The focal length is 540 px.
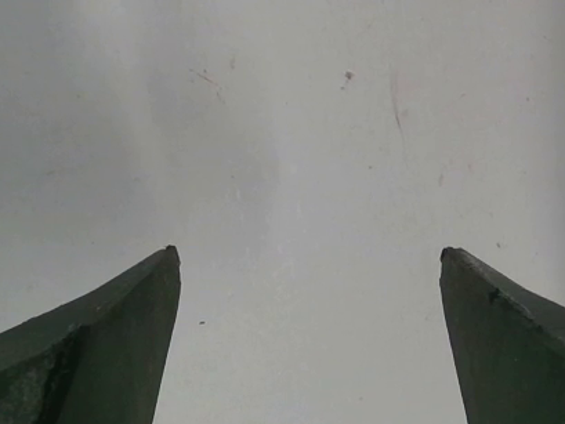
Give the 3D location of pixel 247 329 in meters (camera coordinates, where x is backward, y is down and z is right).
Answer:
(-0.254, 0.054, -0.016)

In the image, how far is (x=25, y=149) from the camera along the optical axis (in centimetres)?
20.1

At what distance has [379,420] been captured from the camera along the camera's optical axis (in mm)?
301

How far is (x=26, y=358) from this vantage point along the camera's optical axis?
0.079m

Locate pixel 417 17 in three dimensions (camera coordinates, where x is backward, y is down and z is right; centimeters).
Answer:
(-26.5, -9.8, 6.8)

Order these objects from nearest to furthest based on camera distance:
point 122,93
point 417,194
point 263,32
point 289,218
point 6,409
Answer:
point 6,409
point 122,93
point 263,32
point 289,218
point 417,194

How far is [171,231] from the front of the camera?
9.07 inches

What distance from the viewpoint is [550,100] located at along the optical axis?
1.041ft

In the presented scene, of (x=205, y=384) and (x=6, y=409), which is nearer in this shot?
(x=6, y=409)

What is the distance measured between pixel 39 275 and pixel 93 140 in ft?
0.182

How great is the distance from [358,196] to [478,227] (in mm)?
88

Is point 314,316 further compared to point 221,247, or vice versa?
point 314,316

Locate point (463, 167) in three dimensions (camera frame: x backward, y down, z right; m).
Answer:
(-0.296, -0.025, 0.101)

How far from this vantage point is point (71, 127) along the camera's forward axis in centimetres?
20.6

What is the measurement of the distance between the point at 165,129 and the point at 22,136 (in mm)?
52

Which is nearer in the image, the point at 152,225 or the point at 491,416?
the point at 491,416

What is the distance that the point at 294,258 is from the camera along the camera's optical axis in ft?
0.850

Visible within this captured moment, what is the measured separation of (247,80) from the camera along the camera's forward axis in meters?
0.233

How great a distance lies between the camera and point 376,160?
10.60 inches

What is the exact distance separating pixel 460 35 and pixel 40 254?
0.746ft

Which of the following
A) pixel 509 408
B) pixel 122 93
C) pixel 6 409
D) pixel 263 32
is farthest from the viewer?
pixel 263 32

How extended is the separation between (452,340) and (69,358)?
92mm

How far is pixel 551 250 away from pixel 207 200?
23.6 centimetres
